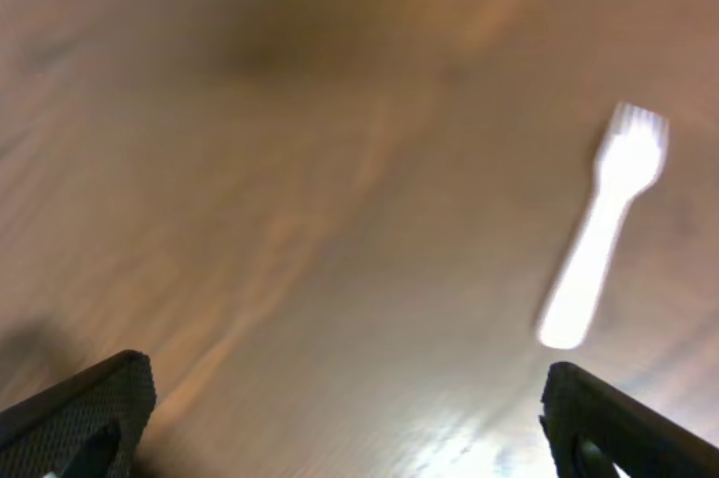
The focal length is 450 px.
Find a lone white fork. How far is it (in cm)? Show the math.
Pixel: (602, 239)
Endpoints: (562, 349), (647, 110)
Size in pixels = √((647 - 562)² + (349 - 110)²) = 254 px
Physical size ≈ 15.8 cm
Depth = focal length · physical size / size in pixels = 450 · 15.8 / 254 = 28.0 cm
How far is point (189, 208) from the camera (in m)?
0.322
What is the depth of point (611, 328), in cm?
27.7
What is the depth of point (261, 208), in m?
0.313
